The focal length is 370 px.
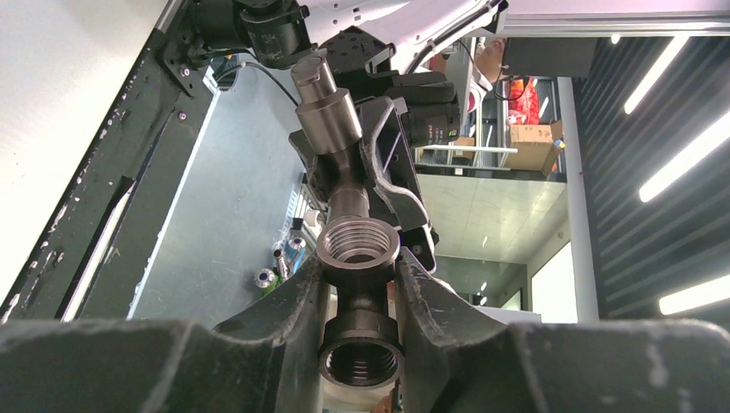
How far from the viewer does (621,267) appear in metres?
3.56

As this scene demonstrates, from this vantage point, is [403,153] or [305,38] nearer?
[403,153]

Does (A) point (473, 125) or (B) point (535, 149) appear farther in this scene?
(A) point (473, 125)

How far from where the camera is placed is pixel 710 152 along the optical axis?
2.61 m

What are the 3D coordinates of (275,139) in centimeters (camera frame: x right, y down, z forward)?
(-18.5, -13.7, 74.3)

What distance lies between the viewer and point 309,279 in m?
0.11

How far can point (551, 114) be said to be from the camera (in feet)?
14.98

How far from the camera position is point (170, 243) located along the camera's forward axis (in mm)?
460

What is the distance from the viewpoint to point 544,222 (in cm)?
458.6

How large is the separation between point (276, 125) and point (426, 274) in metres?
0.69

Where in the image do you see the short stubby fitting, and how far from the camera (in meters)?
[357,249], 0.129 meters

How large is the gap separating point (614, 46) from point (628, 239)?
213.5 centimetres

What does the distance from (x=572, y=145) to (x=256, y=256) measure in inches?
182.54

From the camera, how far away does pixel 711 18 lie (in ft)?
2.32

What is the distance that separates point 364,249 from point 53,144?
0.33m

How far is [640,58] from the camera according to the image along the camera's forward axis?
11.605 feet

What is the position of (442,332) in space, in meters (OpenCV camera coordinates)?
(0.014, 0.023, 0.067)

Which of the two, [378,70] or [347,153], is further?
[378,70]
